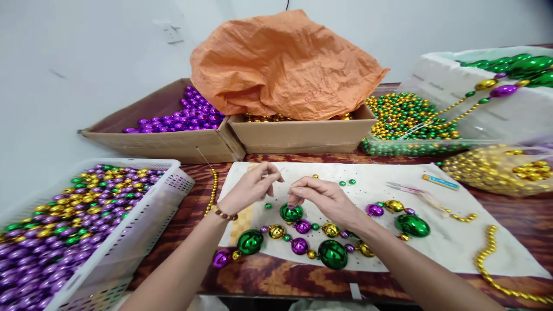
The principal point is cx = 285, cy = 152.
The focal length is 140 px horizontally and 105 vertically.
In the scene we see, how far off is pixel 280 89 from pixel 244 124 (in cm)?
14.5

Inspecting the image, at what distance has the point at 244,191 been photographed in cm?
22.9

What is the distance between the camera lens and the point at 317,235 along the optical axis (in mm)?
333

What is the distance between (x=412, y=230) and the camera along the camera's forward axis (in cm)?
30.3

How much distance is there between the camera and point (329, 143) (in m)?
0.443

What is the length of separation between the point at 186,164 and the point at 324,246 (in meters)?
0.566

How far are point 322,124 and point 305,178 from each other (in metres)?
0.216

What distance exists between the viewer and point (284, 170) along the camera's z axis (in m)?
0.470

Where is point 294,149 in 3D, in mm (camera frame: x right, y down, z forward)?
(33, -14, 497)

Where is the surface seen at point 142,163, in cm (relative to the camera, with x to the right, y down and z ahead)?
(-41.6, 4.5, 39.7)

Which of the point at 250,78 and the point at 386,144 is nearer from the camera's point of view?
the point at 250,78

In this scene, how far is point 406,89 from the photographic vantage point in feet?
2.107

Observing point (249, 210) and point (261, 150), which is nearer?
point (249, 210)

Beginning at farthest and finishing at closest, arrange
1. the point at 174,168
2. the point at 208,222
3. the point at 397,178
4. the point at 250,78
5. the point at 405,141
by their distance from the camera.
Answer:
the point at 405,141, the point at 397,178, the point at 174,168, the point at 250,78, the point at 208,222

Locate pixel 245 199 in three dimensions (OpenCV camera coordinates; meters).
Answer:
(-0.064, 0.104, 0.223)

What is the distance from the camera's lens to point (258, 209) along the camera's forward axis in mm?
382

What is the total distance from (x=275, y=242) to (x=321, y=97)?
0.473m

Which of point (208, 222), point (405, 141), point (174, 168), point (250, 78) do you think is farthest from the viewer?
point (405, 141)

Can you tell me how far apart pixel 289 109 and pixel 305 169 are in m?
0.259

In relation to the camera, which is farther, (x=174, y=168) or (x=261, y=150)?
(x=261, y=150)

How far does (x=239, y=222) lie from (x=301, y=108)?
436 mm

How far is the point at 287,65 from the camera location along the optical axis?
0.300m

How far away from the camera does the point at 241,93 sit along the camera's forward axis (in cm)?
37.4
